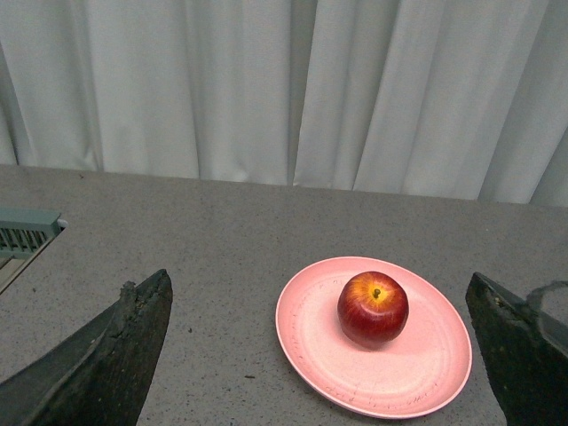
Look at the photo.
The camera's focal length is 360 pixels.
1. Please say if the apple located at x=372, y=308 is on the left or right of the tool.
To line up with the apple located at x=372, y=308, the gripper must shift right.
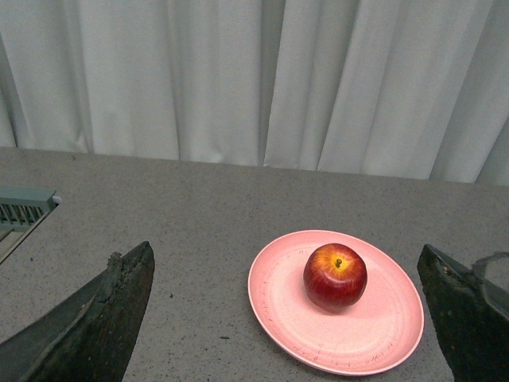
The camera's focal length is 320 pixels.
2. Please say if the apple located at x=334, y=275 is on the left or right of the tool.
To line up with the apple located at x=334, y=275, the gripper must shift right.
